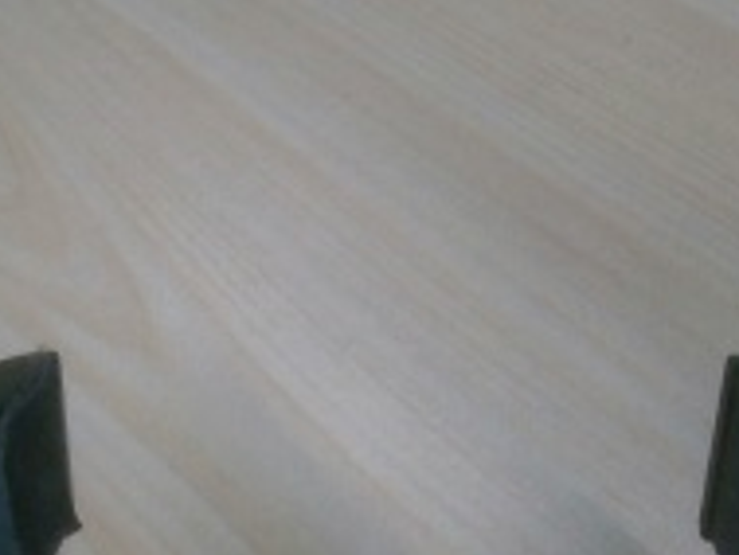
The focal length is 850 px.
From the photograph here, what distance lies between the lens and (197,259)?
158 millimetres

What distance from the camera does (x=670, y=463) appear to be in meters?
0.132

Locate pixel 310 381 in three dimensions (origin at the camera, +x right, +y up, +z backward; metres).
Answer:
(-0.010, -0.018, -0.143)

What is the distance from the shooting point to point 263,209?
164mm

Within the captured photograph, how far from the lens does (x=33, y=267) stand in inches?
6.26

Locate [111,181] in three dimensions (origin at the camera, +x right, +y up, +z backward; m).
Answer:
(-0.052, 0.019, -0.170)

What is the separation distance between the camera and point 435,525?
0.128 meters

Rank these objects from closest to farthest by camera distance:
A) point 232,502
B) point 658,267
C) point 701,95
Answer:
point 232,502, point 658,267, point 701,95

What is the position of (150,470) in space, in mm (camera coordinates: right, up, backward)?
(-36, -32, -134)

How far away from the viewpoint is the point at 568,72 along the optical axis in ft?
0.588

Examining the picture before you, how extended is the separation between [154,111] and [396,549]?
106mm

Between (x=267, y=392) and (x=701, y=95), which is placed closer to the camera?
(x=267, y=392)

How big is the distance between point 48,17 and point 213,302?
93 millimetres

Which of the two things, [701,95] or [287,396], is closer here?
[287,396]

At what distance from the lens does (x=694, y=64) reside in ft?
0.585

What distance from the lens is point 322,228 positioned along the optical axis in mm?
160

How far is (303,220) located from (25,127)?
2.65 inches

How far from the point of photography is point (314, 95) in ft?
0.589

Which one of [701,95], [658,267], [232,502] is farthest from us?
[701,95]

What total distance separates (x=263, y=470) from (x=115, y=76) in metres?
0.100

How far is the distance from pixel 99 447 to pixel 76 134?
2.87 inches

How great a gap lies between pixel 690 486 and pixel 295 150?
0.311 ft

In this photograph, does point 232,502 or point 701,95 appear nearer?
point 232,502
